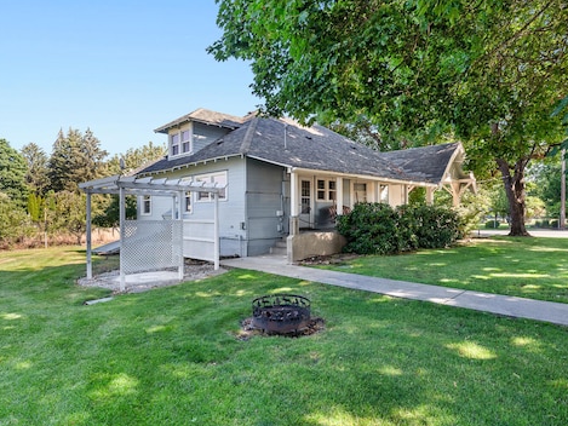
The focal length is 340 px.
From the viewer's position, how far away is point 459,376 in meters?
3.14

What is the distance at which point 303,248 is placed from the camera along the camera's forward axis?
1083 centimetres

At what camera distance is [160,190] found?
945cm

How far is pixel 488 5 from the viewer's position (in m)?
5.18

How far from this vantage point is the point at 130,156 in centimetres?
3382

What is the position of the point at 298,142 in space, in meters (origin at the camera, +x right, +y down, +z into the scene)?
(0.64, -3.14, 15.04)

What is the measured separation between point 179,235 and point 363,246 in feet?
20.9

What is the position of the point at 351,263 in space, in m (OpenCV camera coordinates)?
(2.01, 1.49, 10.04)

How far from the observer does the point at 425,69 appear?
5.84 meters

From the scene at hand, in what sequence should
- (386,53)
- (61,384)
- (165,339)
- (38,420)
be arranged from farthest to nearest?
(386,53), (165,339), (61,384), (38,420)

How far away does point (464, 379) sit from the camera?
10.2ft

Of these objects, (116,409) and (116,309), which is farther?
(116,309)

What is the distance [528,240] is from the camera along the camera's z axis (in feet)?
56.8

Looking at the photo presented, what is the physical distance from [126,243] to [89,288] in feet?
4.23

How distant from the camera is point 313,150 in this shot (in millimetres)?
14554

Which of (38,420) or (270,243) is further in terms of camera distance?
(270,243)

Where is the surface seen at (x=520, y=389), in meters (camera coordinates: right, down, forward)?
(2.04, 1.53, 2.93)

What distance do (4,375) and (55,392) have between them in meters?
0.83

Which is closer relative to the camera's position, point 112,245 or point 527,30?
point 527,30

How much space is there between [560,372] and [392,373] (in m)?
1.58

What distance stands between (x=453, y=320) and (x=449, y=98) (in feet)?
13.0

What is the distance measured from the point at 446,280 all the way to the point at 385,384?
5106mm

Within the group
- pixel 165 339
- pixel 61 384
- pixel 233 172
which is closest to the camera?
pixel 61 384
